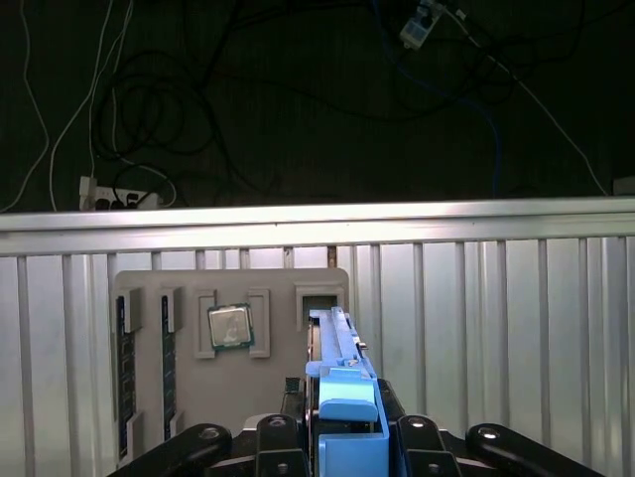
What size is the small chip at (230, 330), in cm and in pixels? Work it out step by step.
Physical size ≈ 3.7 cm
Opposite edges: (228, 305), (233, 347)
Apparent size = √((233 - 228)² + (347 - 305)²) = 42 px
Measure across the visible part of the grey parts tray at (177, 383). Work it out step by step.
Physical size ≈ 14.4 cm
Opposite edges: (229, 271), (232, 431)
Apparent size = √((232 - 229)² + (431 - 271)²) = 160 px
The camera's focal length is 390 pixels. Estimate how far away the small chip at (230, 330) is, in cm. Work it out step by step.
Depth = focal length × physical size / apparent size = 390 × 3.7 / 42 = 34.4 cm
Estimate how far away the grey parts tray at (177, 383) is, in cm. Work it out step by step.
Depth = focal length × physical size / apparent size = 390 × 14.4 / 160 = 35.1 cm
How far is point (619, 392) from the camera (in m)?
0.376
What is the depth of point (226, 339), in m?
0.338
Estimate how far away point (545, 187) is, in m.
1.235
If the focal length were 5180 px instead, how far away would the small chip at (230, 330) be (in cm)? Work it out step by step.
Depth = focal length × physical size / apparent size = 5180 × 3.7 / 42 = 456.3 cm
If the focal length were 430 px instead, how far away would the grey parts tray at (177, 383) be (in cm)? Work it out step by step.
Depth = focal length × physical size / apparent size = 430 × 14.4 / 160 = 38.7 cm
